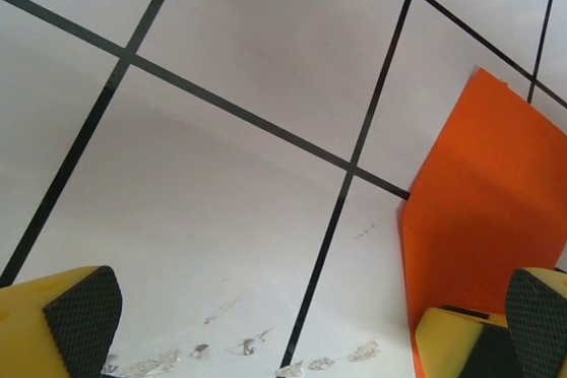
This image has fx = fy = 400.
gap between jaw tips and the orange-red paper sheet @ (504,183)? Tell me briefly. 16.5 centimetres.
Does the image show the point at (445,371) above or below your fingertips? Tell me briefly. In the image, the point at (445,371) is below the fingertips.
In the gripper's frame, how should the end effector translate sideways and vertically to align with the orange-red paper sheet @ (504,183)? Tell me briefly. The gripper should go 10.6 centimetres right and 4.7 centimetres down.
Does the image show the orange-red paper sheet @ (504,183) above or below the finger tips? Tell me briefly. In the image, the orange-red paper sheet @ (504,183) is above the finger tips.
